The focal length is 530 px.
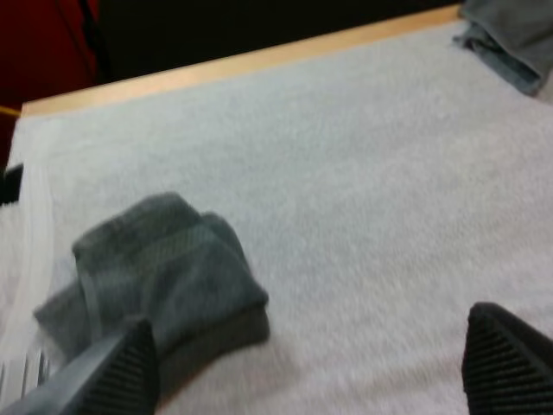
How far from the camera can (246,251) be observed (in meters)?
0.525

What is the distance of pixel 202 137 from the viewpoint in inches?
26.27

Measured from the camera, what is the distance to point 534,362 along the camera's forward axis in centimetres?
7.7

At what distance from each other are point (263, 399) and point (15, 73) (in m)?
0.980

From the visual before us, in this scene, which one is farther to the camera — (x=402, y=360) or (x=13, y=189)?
(x=13, y=189)

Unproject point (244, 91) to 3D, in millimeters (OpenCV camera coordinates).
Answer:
(-61, -175, 731)

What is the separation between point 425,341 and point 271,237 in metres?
0.184

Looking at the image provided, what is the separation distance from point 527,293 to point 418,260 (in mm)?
95

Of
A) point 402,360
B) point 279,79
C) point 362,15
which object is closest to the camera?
point 402,360

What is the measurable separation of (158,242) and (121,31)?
2.266 feet

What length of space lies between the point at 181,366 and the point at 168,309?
0.153 feet

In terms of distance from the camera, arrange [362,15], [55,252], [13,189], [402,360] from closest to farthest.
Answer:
[402,360] < [55,252] < [13,189] < [362,15]

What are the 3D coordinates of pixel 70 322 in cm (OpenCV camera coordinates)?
(-18.0, 8.7, 43.8)

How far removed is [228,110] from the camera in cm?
70.4

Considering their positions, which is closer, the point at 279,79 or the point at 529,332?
the point at 529,332

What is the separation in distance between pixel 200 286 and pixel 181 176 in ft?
0.694

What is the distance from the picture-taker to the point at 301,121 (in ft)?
2.194

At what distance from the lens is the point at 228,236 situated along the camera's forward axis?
0.501 metres

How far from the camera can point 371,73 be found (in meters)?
0.728

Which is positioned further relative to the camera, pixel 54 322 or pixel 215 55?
pixel 215 55

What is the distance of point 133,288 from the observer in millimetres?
452

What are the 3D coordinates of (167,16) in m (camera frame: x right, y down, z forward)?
(-0.231, -0.382, 1.009)

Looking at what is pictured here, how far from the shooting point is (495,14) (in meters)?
0.748
